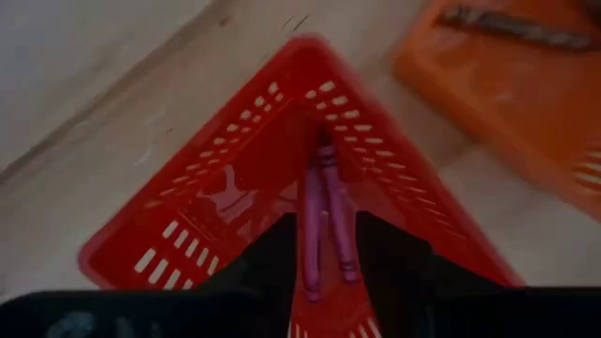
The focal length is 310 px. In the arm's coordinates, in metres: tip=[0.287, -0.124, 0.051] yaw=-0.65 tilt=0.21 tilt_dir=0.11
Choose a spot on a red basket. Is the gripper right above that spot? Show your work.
Red basket: at (202, 201)
Where the gripper would land: (308, 189)
Error right in the image ≈ -0.054 m
Error up in the image ≈ -0.006 m
Image right, in the arm's axes = (cos(yaw), sin(yaw)) = (cos(-0.65), sin(-0.65)) = (0.796, -0.605)
Image up, in the arm's axes = (-sin(yaw), cos(yaw)) = (0.605, 0.796)
Move = error right × image right + error up × image up = -0.054 × (0.796, -0.605) + (-0.006) × (0.605, 0.796) = (-0.047, 0.028) m
Goal = tip + move = (0.287, -0.124) + (-0.047, 0.028) = (0.240, -0.096) m
Distance to move = √((-0.047)² + 0.028²) = 0.055 m
Lined up (within 0.02 m)? 0.055 ≥ 0.02, so no
